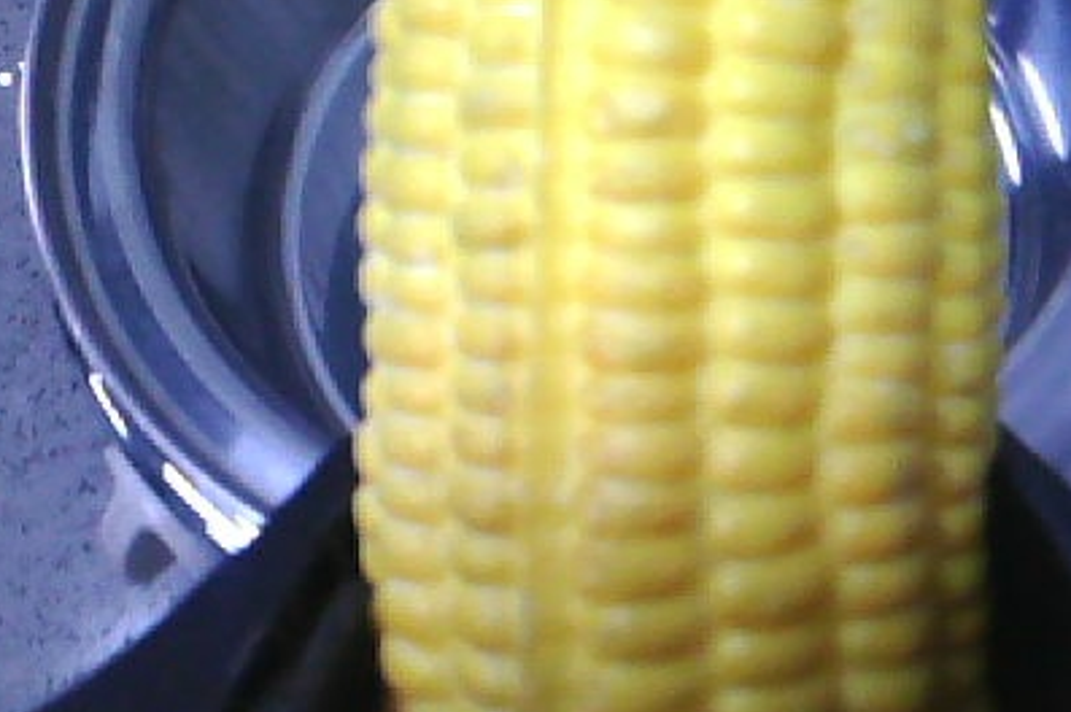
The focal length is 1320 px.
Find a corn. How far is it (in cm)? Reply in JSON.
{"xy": [681, 222], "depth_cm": 7.9}
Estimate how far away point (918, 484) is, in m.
0.083
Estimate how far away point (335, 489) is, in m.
0.101
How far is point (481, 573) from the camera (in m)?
0.081
